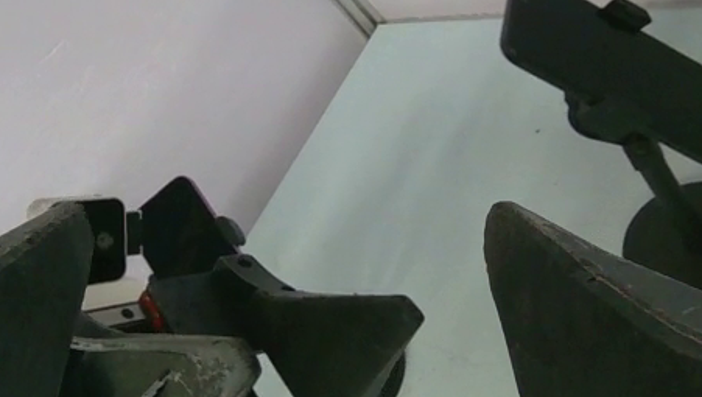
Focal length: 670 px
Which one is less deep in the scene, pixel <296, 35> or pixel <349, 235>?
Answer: Pixel <349, 235> is in front.
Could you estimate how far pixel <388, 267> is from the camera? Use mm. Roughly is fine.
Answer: I'd estimate 710 mm.
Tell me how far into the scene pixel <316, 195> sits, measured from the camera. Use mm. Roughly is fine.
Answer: Somewhere near 847 mm.
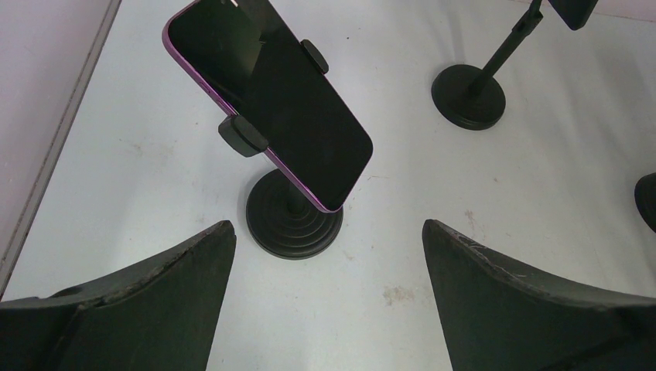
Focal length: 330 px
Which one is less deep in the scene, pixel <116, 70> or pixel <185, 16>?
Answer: Pixel <185, 16> is in front.
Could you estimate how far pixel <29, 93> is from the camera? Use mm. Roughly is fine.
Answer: I'd estimate 386 mm.
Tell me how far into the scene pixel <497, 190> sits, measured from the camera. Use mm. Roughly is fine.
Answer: Somewhere near 449 mm.
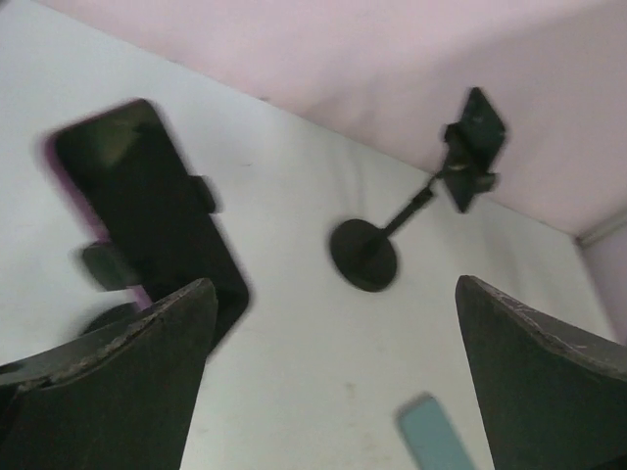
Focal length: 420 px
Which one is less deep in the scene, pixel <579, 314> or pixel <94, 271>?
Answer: Pixel <94, 271> is in front.
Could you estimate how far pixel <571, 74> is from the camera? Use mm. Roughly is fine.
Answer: I'd estimate 647 mm.
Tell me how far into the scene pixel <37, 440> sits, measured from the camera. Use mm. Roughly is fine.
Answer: Somewhere near 66 mm.
